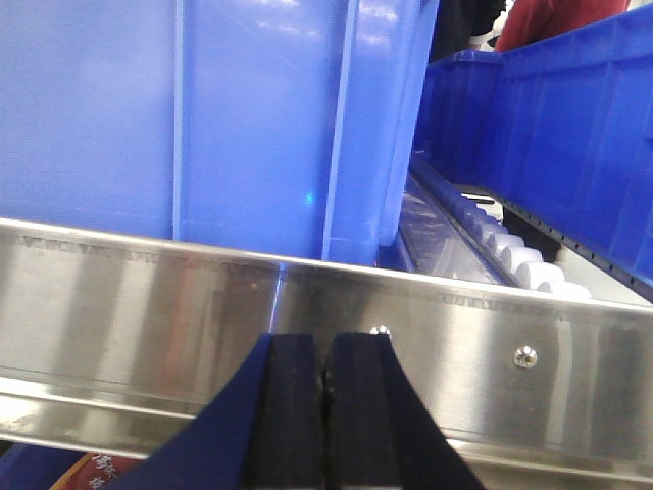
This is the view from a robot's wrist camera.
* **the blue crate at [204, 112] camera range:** 21.5cm
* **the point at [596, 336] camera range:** 20.9cm
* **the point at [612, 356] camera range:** 21.0cm
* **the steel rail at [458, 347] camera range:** 21.4cm
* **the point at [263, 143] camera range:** 22.1cm
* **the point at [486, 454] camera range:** 21.5cm
